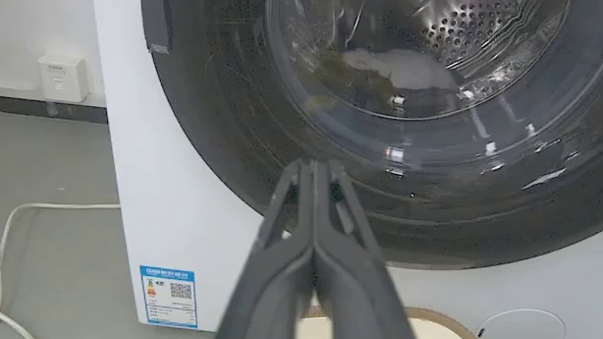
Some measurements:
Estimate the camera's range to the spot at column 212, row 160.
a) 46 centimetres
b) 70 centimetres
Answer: a
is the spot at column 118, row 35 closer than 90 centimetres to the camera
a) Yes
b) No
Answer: a
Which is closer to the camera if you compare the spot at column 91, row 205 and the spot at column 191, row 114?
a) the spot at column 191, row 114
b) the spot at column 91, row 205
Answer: a
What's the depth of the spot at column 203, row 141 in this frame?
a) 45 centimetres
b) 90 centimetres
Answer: a
